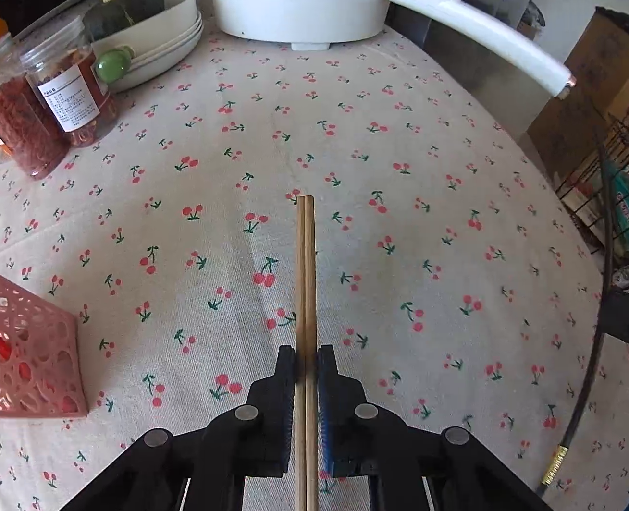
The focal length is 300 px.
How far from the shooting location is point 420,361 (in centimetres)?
14.9

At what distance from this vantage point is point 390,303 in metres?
0.162

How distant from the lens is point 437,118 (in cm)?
24.1

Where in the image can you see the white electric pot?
(296, 0)

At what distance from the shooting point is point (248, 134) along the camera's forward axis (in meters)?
0.209

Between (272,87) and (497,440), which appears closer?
(497,440)

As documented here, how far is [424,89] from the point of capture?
0.261 metres

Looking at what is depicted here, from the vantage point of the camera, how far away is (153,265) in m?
0.161

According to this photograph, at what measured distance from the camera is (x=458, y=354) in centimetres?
15.1

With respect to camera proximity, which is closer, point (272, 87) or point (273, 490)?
point (273, 490)

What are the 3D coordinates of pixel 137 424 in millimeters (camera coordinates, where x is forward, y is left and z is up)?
(121, 97, -91)

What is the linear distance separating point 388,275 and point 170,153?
0.180 meters

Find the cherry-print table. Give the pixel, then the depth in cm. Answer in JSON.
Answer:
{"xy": [412, 196], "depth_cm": 19.7}

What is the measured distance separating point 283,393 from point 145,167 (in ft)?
0.636

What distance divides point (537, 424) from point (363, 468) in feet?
0.534

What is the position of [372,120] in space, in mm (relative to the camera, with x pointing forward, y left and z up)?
(228, -49, 115)

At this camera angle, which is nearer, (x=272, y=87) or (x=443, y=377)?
(x=443, y=377)

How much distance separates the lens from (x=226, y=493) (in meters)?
0.045

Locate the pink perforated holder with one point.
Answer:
[13,346]

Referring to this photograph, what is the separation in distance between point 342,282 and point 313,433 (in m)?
0.085
